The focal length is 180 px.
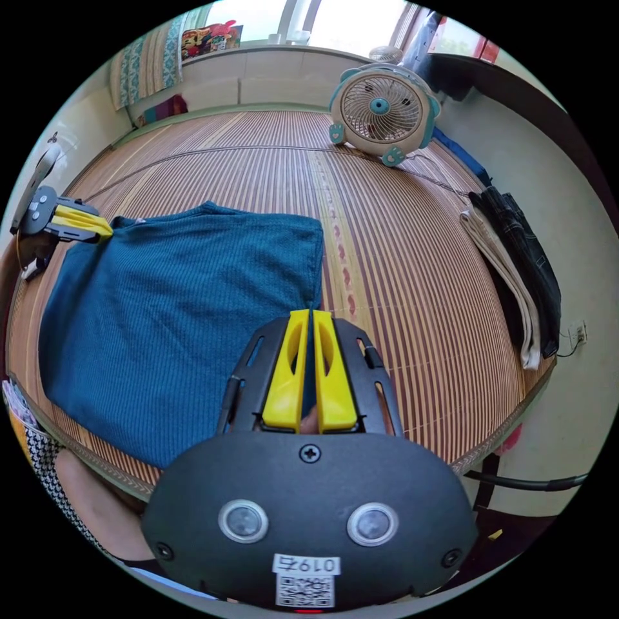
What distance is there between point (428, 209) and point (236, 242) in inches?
21.27

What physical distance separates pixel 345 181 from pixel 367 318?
38.1 centimetres

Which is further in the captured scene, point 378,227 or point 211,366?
point 378,227

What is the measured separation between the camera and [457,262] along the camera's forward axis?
1.172 ft

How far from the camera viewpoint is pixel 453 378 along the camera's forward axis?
0.254 metres

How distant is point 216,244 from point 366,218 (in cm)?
30.8

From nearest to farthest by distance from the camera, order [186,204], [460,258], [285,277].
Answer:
[285,277]
[186,204]
[460,258]

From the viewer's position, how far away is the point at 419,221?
390 millimetres

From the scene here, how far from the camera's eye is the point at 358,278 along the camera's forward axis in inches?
11.62

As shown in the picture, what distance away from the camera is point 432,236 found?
1.228 feet

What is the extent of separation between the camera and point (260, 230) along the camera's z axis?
0.285 metres

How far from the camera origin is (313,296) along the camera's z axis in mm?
255

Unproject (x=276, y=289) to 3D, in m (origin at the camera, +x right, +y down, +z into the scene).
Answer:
(-0.050, -0.033, 0.252)

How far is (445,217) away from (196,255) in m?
0.675

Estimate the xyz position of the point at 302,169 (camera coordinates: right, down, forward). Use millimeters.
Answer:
(-24, -389, 405)

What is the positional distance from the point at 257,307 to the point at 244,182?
34.1cm

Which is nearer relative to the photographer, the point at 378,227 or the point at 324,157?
the point at 378,227

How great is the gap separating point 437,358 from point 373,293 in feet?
0.529

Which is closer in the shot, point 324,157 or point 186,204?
point 186,204

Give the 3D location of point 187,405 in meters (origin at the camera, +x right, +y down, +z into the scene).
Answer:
(-0.160, 0.120, 0.183)

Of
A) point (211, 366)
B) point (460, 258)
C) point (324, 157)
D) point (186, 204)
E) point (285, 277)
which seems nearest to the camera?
point (211, 366)

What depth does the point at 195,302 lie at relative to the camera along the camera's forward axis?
23.5cm

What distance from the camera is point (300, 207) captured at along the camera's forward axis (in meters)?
0.341
